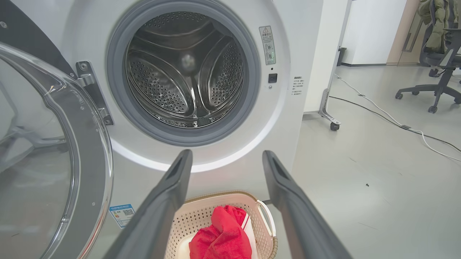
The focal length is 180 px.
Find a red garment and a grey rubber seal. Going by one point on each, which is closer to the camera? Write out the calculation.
Red garment: at (220, 242), depth ≈ 39.3 cm
Grey rubber seal: at (148, 9), depth ≈ 30.8 cm
Depths: 30.8 < 39.3
Closer: grey rubber seal
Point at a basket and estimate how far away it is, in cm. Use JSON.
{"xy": [192, 215], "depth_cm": 50.3}
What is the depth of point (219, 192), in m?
0.523
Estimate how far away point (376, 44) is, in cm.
265.7
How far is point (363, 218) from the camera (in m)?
0.569
